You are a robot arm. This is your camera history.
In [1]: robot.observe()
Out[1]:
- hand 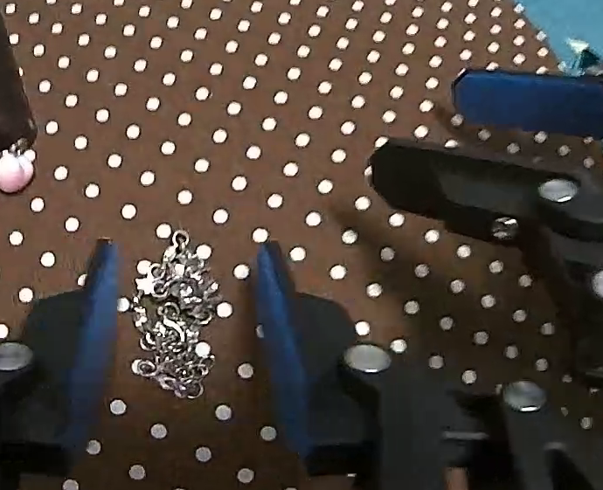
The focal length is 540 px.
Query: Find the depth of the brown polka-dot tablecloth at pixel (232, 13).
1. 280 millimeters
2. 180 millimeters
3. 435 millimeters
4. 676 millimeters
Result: 2
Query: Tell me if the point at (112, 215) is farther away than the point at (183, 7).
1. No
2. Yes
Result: 1
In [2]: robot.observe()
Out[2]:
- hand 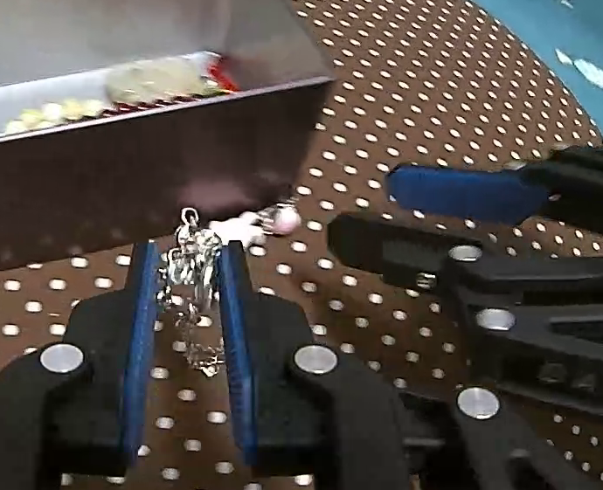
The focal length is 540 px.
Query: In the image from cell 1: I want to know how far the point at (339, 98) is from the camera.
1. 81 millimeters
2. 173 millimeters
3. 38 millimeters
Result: 2
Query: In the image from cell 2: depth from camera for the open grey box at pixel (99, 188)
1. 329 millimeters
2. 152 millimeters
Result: 2
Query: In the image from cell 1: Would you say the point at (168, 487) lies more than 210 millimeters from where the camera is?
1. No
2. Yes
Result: 1
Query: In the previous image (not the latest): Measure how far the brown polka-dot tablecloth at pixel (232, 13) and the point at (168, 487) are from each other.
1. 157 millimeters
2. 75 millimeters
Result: 1
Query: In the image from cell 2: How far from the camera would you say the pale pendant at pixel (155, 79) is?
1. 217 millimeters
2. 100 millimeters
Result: 1
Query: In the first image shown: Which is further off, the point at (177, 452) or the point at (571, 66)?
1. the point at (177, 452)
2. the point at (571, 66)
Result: 2
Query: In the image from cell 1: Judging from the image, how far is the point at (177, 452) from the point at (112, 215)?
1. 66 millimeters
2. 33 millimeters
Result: 1
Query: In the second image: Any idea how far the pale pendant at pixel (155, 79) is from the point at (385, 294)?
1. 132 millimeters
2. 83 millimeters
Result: 1
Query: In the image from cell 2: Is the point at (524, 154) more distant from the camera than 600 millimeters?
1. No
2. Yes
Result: 1
